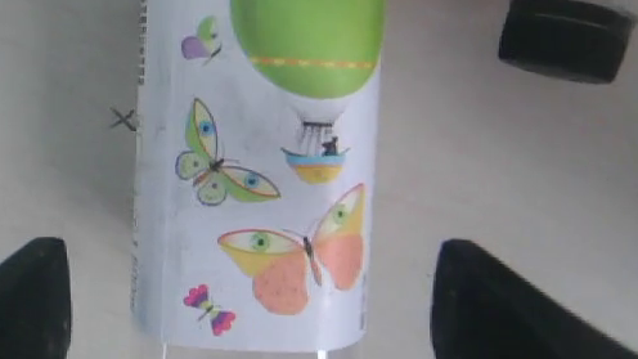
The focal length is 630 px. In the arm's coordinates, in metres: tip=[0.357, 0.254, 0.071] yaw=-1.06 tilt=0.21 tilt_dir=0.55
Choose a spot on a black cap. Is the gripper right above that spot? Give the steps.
Black cap: pixel (556, 36)
Going straight down, the gripper lands at: (255, 240)
Error right in the image ≈ 0.076 m
Error up in the image ≈ 0.047 m
Image right, in the arm's axes = (cos(yaw), sin(yaw)) = (cos(-1.06), sin(-1.06)) = (0.489, -0.872)
Image up, in the arm's axes = (-sin(yaw), cos(yaw)) = (0.872, 0.489)
Move = error right · image right + error up · image up = 0.076 · (0.489, -0.872) + 0.047 · (0.872, 0.489) = (0.078, -0.043) m
Target = tip + move = (0.357, 0.254) + (0.078, -0.043) = (0.435, 0.211) m
Length of the move = √(0.078² + (-0.043)²) = 0.089 m
Lined up (within 0.02 m)? 0.089 ≥ 0.02, so no
